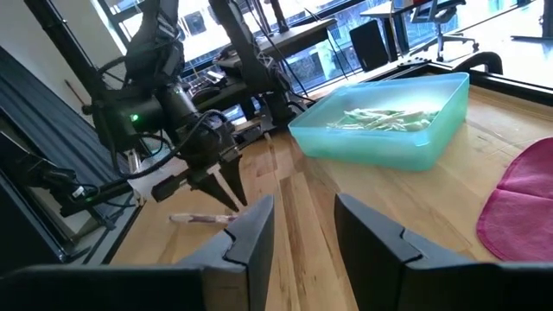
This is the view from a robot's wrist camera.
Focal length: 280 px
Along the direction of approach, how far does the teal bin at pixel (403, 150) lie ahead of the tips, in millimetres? 256 mm
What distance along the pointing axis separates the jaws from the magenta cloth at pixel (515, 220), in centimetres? 13.2 cm
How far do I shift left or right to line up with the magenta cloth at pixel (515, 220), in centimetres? 21.3 cm right
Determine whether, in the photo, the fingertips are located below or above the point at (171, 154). below
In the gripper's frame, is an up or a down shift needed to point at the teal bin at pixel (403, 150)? down
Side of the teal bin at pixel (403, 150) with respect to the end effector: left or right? right
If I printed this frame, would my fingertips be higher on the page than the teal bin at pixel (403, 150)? no
